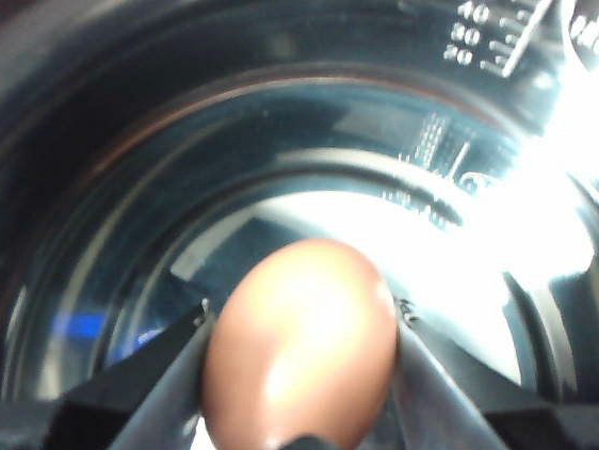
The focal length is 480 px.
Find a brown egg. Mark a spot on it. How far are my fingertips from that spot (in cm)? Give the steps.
Where the fingertips would meet: at (300, 312), depth ≈ 13.4 cm
Brown egg: at (303, 349), depth ≈ 9.9 cm
Ahead = object depth - fingertip depth = 9.9 - 13.4 = -3.5 cm
Right of the fingertips ≈ 0.1 cm
Down from the fingertips ≈ 0.1 cm
Distance = √(ahead² + right² + down²) = √((-3.5)² + 0.1² + 0.1²) = 3.5 cm
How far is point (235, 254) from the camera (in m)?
0.185
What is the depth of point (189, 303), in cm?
17.9
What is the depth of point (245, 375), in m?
0.100
